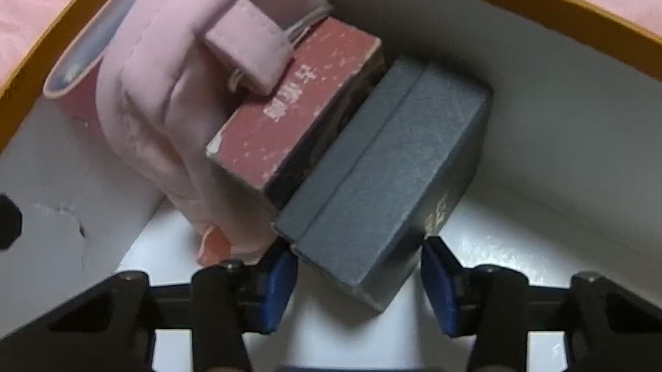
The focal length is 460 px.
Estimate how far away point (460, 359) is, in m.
0.168
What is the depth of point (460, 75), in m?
0.142
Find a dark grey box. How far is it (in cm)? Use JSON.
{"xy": [386, 178], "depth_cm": 13.2}
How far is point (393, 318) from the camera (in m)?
0.179
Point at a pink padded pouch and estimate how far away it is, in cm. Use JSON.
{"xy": [183, 48], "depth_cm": 10.7}
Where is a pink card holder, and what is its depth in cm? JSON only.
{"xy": [79, 73], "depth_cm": 14.4}
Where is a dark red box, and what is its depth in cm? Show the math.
Position in the image: (301, 98)
Endpoints: (241, 182), (357, 28)
Apparent span = sqrt((357 - 241)**2 + (182 - 28)**2) = 193 px
True span ~ 5.8 cm
Depth = focal length * true span / apparent span = 460 * 5.8 / 193 = 13.8 cm
